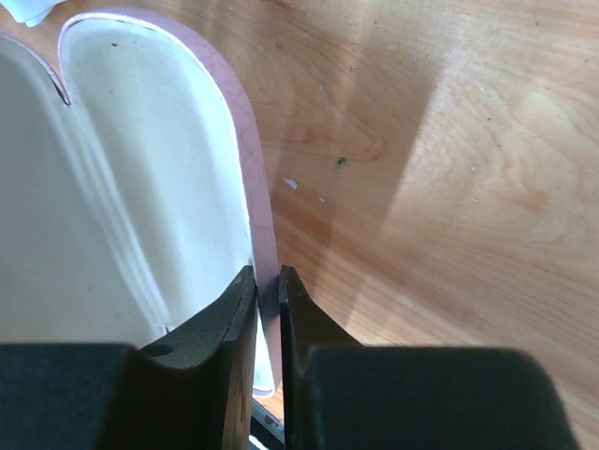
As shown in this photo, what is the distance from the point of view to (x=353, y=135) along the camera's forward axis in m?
0.142

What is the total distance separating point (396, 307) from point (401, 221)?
35 mm

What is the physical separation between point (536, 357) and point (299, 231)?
0.310 ft

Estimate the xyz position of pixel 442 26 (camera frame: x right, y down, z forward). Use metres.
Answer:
(0.041, -0.056, 0.115)

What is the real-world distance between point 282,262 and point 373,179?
6.2 cm

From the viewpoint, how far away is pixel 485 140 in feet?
0.388

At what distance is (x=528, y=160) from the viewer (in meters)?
0.114

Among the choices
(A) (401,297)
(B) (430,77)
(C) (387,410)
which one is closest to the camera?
(C) (387,410)

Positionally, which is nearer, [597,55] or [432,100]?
[597,55]

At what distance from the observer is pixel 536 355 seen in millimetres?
130

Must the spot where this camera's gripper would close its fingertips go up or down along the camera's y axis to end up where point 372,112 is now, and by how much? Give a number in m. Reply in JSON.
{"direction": "up", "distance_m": 0.056}

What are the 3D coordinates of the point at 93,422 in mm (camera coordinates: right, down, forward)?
(-15, 15, 29)

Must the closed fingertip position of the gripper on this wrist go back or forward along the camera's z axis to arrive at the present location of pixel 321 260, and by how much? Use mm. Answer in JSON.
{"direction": "forward", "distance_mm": 20}

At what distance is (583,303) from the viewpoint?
0.385ft

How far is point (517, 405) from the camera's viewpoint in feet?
0.103

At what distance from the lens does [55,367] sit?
0.105 feet

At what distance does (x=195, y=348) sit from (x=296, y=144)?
10.1 centimetres

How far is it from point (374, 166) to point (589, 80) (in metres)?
0.063

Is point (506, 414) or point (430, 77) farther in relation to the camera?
point (430, 77)

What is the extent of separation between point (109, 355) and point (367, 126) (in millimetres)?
120

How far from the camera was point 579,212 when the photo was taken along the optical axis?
0.111 m

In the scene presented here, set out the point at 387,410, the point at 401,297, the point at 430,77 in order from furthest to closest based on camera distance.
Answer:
the point at 401,297, the point at 430,77, the point at 387,410

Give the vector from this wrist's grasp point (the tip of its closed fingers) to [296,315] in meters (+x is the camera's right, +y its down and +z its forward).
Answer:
(0.010, 0.002, -0.055)

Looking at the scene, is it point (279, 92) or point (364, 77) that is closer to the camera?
point (364, 77)

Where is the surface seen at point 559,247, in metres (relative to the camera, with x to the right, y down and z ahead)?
(0.074, 0.006, 0.116)

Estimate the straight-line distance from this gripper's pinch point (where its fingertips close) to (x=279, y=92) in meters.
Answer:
0.070

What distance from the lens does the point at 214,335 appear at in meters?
0.082
